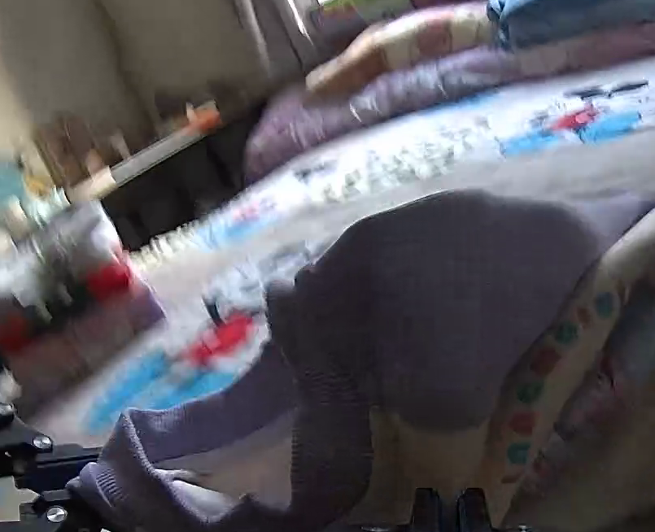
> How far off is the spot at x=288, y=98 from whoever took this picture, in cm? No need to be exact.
approximately 191 cm
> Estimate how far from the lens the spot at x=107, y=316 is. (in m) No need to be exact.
approximately 0.69 m
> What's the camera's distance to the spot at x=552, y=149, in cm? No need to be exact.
approximately 65 cm
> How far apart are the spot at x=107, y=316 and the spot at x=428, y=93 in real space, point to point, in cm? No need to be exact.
approximately 93 cm
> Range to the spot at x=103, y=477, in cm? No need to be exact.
approximately 21 cm
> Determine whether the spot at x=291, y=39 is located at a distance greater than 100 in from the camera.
no
